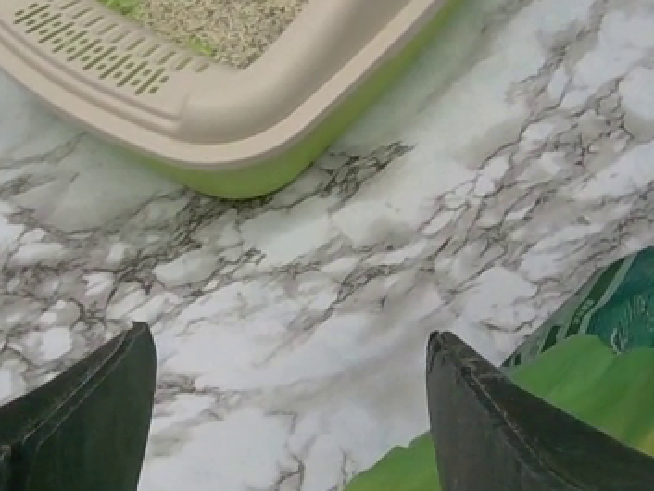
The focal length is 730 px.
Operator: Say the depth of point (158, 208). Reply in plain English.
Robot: That's 47.5 cm.
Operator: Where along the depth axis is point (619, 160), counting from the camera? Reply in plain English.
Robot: Roughly 46.2 cm from the viewpoint.
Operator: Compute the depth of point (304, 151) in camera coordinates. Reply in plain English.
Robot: Close to 43.8 cm.
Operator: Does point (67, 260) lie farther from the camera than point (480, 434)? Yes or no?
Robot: yes
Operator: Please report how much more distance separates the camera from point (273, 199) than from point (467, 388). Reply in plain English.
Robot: About 35.8 cm further away.
